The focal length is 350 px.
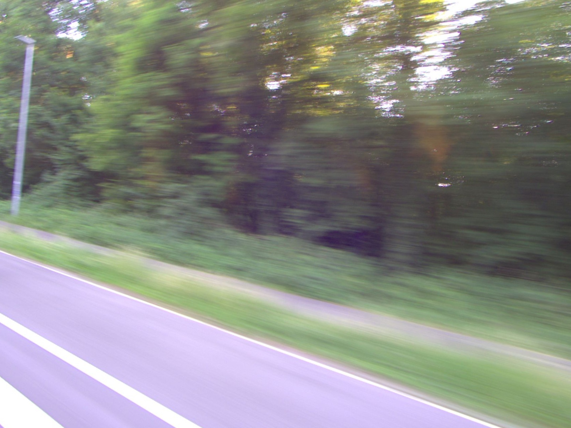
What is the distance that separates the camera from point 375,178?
2218 cm

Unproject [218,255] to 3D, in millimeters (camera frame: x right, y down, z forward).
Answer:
(-2130, 1265, 11143)

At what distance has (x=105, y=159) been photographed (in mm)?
13586

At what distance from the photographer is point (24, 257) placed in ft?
27.4

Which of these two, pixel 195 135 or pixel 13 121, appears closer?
pixel 195 135

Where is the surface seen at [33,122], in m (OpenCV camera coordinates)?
(-13.80, -4.84, 19.21)

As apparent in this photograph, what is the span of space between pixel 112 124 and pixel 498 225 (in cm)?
1347

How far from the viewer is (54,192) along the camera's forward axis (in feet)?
57.8

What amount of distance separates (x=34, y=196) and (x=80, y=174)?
4.36m

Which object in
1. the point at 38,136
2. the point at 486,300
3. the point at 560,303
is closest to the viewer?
the point at 560,303

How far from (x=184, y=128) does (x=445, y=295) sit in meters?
10.4

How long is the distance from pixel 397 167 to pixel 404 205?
126cm

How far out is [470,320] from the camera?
7528 mm

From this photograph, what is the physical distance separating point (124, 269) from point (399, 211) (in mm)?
7619

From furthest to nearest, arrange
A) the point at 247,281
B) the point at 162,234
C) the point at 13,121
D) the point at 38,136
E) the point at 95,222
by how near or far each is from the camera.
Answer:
1. the point at 38,136
2. the point at 13,121
3. the point at 95,222
4. the point at 162,234
5. the point at 247,281

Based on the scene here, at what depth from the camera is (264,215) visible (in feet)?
44.9

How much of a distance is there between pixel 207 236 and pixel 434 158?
26.0 feet

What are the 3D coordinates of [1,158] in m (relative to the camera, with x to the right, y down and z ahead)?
(-17.98, -3.36, 22.10)

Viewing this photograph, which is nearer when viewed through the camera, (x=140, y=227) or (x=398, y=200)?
(x=398, y=200)

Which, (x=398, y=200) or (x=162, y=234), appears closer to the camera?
(x=398, y=200)

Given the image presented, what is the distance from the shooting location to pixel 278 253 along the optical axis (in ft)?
34.1

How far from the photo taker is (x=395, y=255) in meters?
10.7

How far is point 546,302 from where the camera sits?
295 inches
